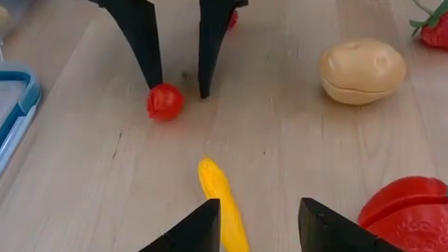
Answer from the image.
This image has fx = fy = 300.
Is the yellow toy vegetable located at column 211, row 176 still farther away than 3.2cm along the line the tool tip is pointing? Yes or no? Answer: yes
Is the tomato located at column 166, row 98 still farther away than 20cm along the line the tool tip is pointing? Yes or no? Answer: no
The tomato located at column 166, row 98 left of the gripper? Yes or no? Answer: yes
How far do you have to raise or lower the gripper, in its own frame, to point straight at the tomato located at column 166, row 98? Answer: up: 2.7cm
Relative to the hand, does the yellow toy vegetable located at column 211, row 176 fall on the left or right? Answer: left
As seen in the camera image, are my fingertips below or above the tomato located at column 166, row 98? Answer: below
